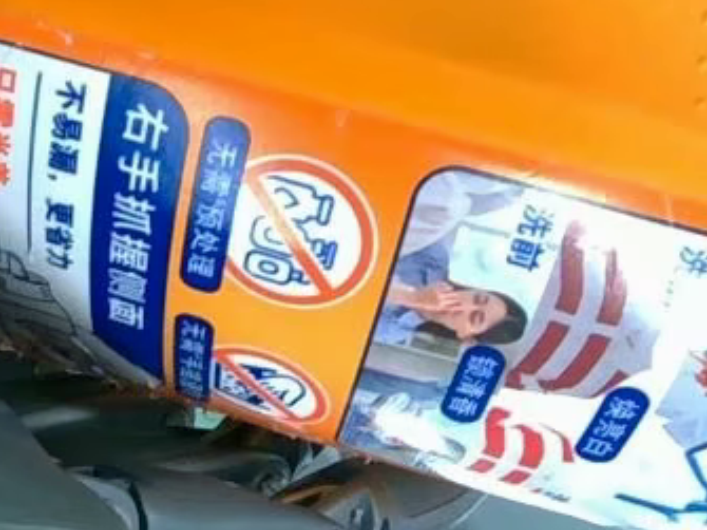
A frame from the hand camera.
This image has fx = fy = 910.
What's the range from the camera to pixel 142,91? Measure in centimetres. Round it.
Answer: About 9cm.
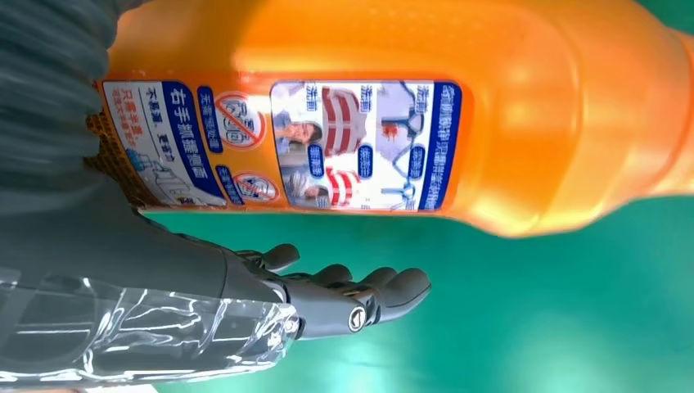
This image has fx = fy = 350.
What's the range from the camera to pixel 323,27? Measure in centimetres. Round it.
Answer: About 10cm.
